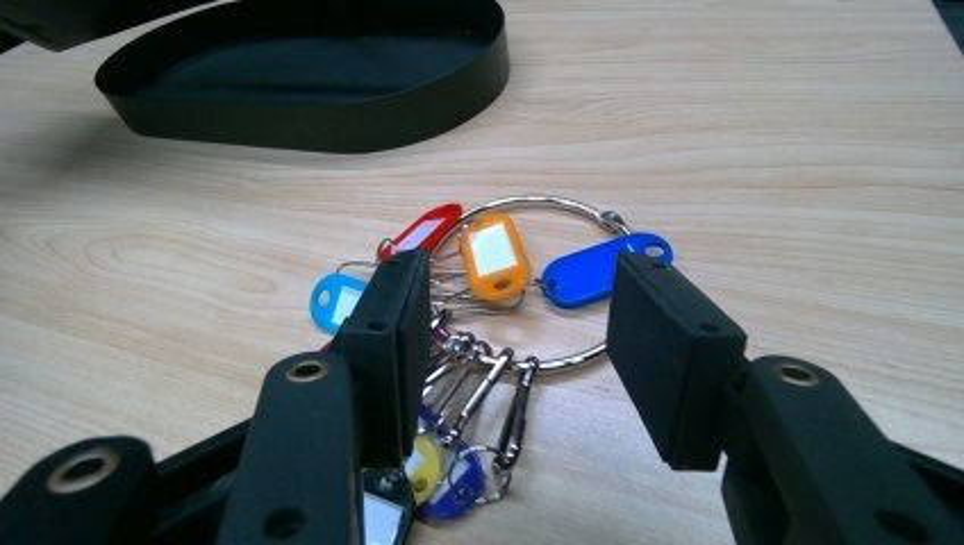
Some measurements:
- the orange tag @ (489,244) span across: 21 mm
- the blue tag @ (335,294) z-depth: 186 mm
